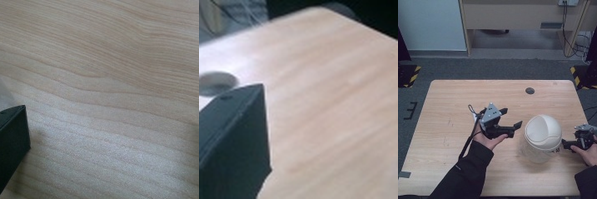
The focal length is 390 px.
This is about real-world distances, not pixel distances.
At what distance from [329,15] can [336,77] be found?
0.581 ft

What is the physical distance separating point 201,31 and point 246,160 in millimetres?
1821

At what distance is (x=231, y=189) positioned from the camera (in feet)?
0.263

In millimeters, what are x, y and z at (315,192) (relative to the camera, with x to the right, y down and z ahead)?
(15, 77, 327)

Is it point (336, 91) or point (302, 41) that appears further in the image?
point (302, 41)

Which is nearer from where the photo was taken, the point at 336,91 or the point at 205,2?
the point at 336,91

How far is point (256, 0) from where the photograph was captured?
1921mm

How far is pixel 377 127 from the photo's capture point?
0.393 meters

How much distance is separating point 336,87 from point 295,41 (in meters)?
0.118

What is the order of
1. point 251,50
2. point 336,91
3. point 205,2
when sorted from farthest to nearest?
point 205,2 → point 251,50 → point 336,91

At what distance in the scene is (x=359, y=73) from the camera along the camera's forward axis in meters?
0.472

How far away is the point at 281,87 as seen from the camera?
1.469 feet

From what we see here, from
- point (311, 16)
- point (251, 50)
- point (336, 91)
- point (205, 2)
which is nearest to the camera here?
point (336, 91)

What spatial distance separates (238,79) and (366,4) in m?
0.899

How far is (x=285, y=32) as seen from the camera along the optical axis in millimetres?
556

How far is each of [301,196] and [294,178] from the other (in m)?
0.020

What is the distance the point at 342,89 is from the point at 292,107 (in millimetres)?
65

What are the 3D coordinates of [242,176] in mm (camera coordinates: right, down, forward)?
(-11, 16, 85)

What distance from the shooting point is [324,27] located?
1.869ft

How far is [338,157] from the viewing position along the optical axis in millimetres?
360

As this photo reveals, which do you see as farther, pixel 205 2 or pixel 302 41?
pixel 205 2

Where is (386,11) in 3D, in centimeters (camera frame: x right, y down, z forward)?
(27.9, -28.1, 119.3)

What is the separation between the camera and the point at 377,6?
47.99 inches
